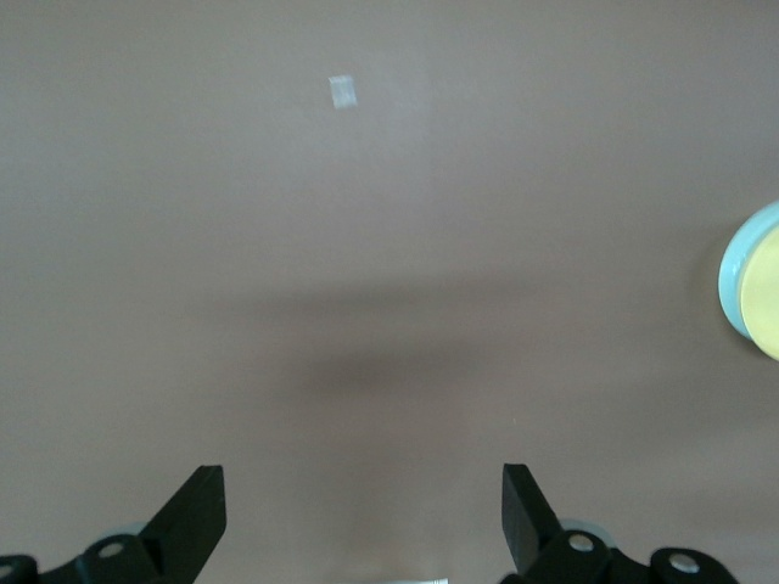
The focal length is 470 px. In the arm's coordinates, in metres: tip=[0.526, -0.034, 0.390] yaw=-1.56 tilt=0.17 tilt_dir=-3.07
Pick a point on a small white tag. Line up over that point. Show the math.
Small white tag: pixel (342, 85)
Going straight down, the gripper lands at: (380, 264)
Gap right in the image ≈ -0.034 m
Gap up in the image ≈ 0.194 m
Image right, in the arm's axes = (cos(yaw), sin(yaw)) = (cos(-1.56), sin(-1.56)) = (0.011, -1.000)
Image up, in the arm's axes = (-sin(yaw), cos(yaw)) = (1.000, 0.011)
Move = gap right * image right + gap up * image up = -0.034 * (0.011, -1.000) + 0.194 * (1.000, 0.011) = (0.194, 0.036) m
Goal = tip + move = (0.526, -0.034) + (0.194, 0.036) = (0.720, 0.002) m
Length of the move = sqrt(0.194^2 + 0.036^2) = 0.197 m
Already lined up (within 0.02 m)? 0.197 >= 0.02, so no
